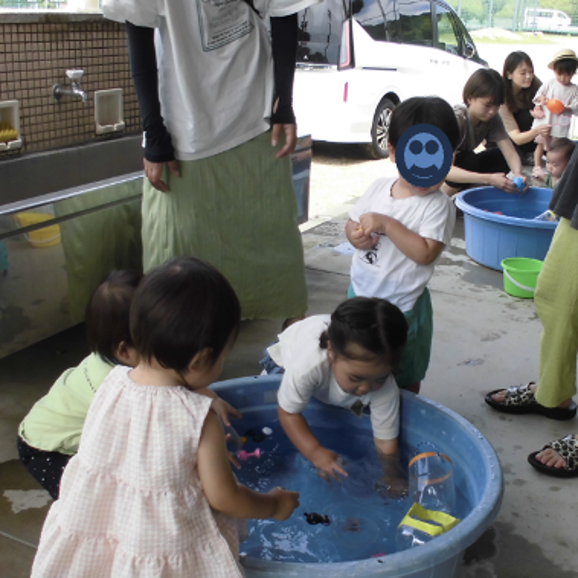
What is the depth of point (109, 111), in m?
3.953
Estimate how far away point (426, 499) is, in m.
2.189
